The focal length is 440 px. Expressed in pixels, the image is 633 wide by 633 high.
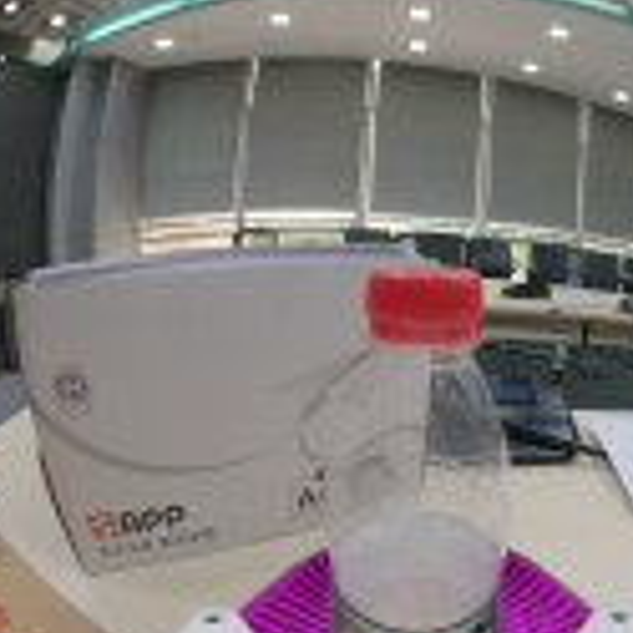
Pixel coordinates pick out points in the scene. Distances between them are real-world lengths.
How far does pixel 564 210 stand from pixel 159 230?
4880 millimetres

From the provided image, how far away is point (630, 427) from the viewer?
1.472 ft

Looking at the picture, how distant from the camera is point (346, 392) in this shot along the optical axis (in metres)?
0.317

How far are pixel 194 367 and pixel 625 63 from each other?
475.8 cm

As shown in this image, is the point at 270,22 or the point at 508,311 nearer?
the point at 508,311

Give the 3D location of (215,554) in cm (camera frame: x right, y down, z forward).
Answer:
(-8.8, 17.9, 30.4)

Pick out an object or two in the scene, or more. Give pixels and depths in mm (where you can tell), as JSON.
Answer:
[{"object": "large white box", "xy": [194, 417], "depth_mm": 278}, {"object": "table", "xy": [610, 513], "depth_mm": 312}, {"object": "clear plastic water bottle", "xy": [417, 498]}]

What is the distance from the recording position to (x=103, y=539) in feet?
0.874

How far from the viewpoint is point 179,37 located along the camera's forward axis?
361.6cm

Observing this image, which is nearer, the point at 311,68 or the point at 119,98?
the point at 119,98

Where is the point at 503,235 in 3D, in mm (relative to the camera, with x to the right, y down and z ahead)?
(2158, -1015, 4858)

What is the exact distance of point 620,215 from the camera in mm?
4690

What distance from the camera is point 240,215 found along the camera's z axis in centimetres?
492.8

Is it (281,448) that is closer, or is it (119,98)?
(281,448)

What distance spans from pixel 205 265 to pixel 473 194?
5.081 metres

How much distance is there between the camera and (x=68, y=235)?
394.6cm

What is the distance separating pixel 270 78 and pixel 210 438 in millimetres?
5166

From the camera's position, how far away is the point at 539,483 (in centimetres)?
37.8
